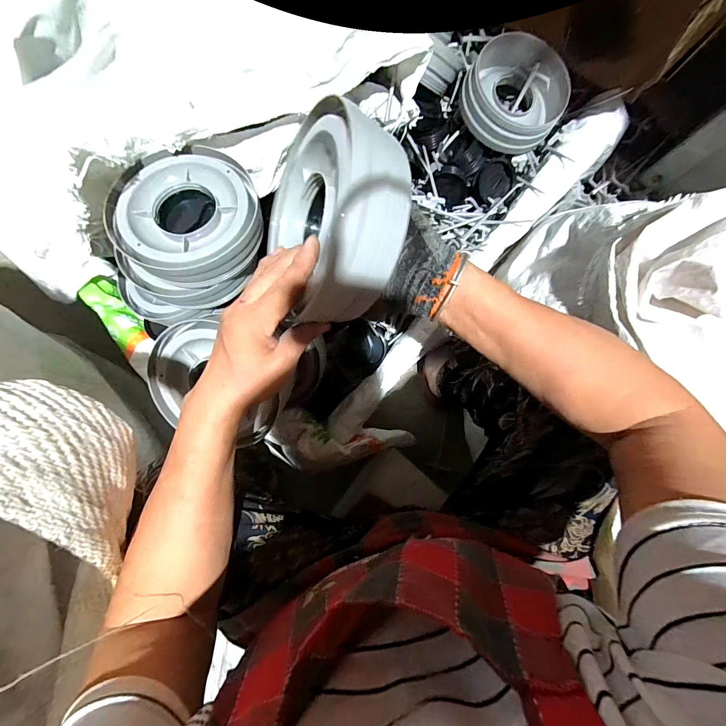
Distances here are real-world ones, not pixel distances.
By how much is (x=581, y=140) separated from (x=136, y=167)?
2.107ft

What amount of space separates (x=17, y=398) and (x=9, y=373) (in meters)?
0.313

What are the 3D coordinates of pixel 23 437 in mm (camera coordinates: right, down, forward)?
(-179, 39, 171)

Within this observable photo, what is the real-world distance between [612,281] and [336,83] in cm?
40.5

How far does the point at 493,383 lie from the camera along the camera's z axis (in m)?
0.439

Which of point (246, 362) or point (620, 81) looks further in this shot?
point (620, 81)

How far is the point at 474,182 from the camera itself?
0.551 metres

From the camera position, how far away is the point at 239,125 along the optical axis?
0.373 m

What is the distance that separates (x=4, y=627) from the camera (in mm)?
302

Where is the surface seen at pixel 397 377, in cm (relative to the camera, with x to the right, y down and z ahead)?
(5.6, 2.3, 52.4)

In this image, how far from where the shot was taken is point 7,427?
0.550ft

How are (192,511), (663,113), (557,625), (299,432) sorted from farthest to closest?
(663,113)
(299,432)
(192,511)
(557,625)

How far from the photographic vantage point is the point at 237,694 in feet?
0.699

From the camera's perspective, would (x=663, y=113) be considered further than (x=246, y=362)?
Yes

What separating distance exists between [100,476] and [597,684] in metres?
0.292

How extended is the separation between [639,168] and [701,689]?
80.4cm

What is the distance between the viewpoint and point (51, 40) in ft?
1.162

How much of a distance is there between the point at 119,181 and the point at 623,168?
84.9 centimetres

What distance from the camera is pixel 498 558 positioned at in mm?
267

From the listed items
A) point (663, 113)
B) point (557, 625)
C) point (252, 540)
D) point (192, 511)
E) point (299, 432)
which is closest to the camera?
point (557, 625)

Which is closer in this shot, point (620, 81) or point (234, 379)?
point (234, 379)

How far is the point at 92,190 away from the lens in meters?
0.350

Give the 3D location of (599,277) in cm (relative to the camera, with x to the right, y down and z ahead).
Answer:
(26.2, -9.4, 36.0)
